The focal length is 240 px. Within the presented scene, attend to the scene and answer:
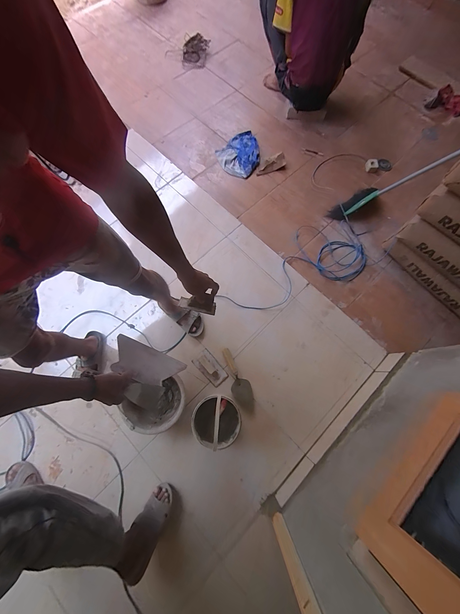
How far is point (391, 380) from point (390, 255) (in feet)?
2.231

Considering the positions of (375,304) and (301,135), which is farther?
(301,135)

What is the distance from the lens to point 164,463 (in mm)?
969

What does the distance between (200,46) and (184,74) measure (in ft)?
0.683

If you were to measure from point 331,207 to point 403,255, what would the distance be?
461mm

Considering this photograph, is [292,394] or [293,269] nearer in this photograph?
[292,394]

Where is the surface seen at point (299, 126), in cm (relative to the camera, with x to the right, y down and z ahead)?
(44.9, -116.6, 152.5)

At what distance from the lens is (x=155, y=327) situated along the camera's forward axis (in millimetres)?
1131

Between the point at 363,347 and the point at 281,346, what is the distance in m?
0.383

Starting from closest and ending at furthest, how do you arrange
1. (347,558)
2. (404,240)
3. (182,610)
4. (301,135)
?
1. (347,558)
2. (182,610)
3. (404,240)
4. (301,135)

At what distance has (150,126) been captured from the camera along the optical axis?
151.4 cm

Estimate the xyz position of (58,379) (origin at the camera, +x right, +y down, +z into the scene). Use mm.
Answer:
(-344, 145, 474)

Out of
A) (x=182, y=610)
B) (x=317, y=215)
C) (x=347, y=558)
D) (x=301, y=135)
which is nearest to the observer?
(x=347, y=558)

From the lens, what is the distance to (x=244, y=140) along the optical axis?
1.458 meters

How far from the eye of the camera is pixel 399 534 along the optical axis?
0.439 meters

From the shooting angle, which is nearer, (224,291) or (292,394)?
(292,394)

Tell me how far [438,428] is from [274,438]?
60.7 cm

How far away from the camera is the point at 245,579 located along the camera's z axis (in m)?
0.831

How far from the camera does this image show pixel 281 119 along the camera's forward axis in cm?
155.9

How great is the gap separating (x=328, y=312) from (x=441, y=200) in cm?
60.3

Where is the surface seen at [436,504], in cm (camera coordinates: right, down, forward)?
(95.2, 91.2, 109.1)

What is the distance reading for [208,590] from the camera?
0.869m

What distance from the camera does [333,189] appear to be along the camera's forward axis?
1395mm
